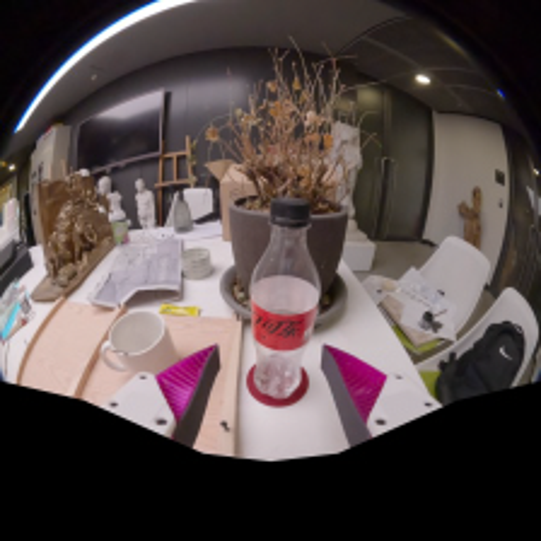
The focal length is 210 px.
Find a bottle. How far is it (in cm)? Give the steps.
Location: (283, 286)
Edge pixels: (252, 298), (317, 298)
Size in the image = 317 - 252 = 65 px
Physical size ≈ 5.3 cm
Depth = focal length · physical size / size in the image = 210 · 5.3 / 65 = 17.1 cm
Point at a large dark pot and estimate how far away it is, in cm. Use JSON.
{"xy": [249, 230], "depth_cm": 31.7}
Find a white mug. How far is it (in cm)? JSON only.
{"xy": [138, 341], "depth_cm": 27.0}
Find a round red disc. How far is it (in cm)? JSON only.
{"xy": [276, 402], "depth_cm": 24.2}
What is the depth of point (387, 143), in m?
2.289
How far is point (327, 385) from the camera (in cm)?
26.8
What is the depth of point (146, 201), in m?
1.880
